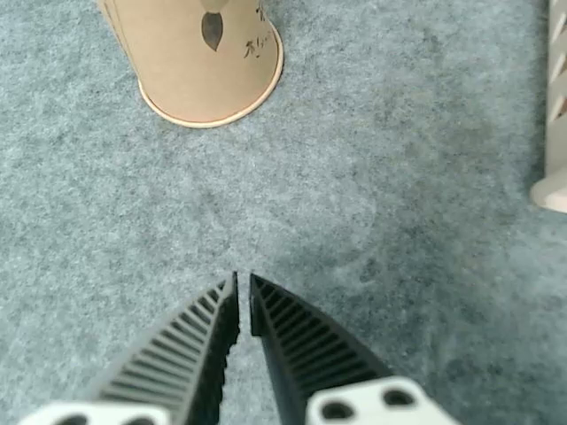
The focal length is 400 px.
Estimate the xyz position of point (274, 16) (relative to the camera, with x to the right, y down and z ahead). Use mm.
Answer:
(0, -78, 165)

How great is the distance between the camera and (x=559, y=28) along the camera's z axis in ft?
0.468

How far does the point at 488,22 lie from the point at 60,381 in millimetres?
199

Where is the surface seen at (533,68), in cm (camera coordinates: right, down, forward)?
(9.4, -5.1, 14.6)

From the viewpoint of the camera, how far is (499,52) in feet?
0.491

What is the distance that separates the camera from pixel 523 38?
0.150m

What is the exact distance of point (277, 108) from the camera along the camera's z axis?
15.4 centimetres

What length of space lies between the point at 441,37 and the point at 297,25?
56 millimetres

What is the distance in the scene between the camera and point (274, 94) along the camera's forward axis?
0.510 ft

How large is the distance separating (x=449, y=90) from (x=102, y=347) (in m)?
0.151

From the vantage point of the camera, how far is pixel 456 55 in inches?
5.95

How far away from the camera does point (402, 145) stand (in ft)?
0.471

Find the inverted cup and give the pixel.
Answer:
(199, 54)

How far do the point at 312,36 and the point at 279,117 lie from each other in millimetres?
37

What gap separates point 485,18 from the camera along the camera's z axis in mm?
154
